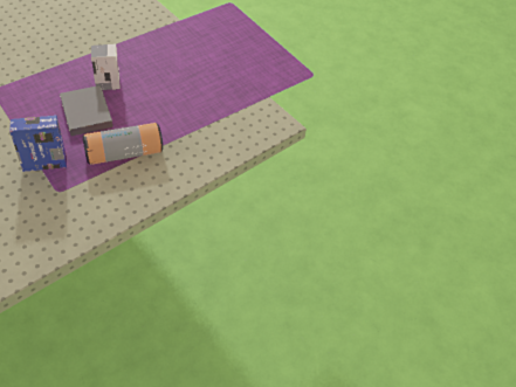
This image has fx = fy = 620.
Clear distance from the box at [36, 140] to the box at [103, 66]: 17.5 cm
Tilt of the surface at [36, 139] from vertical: 0°
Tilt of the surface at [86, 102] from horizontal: 0°
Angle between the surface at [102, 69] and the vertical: 0°
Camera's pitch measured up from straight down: 39°
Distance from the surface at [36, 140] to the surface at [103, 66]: 22.4 cm
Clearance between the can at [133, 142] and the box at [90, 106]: 4.0 cm
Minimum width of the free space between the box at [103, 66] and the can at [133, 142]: 14.4 cm
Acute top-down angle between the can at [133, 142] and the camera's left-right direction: 17°
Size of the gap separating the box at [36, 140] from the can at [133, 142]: 3.3 cm
